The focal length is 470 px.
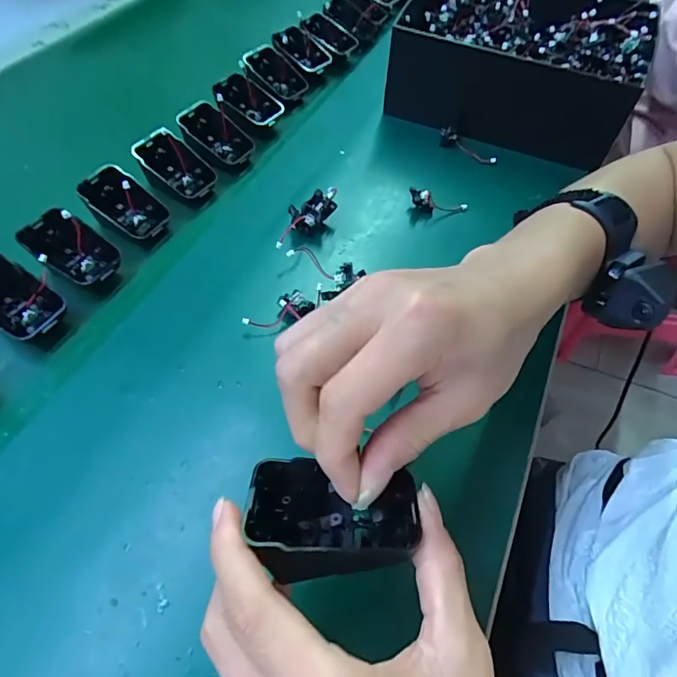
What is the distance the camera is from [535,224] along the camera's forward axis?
280 mm

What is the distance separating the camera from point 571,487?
39.1 centimetres

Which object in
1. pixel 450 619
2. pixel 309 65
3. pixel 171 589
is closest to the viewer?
pixel 450 619

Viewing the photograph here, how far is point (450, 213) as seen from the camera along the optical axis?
0.423m

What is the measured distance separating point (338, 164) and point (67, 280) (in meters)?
0.270

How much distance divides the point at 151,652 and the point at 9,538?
0.345 ft

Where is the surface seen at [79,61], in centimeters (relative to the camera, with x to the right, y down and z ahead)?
(-50.9, -54.6, 91.8)

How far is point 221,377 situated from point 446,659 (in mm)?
219

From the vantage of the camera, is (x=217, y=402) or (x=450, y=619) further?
(x=217, y=402)

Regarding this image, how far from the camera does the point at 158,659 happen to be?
0.763ft

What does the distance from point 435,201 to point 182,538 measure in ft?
1.095

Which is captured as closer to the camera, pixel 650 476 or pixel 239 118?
pixel 650 476

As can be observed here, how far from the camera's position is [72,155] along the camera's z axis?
1052 millimetres

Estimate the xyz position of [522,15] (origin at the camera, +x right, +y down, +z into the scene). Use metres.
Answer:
(0.192, -0.337, 0.485)

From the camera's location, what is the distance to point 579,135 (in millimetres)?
443

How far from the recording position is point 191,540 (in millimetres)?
264

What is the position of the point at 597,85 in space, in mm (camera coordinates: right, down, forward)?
(231, -227, 417)

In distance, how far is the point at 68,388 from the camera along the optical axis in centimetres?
31.9

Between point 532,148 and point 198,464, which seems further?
point 532,148

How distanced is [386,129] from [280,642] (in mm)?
474

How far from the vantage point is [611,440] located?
1.119m

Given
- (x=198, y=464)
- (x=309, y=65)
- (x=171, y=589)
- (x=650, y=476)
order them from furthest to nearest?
1. (x=309, y=65)
2. (x=650, y=476)
3. (x=198, y=464)
4. (x=171, y=589)

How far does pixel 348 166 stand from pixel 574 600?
0.412m
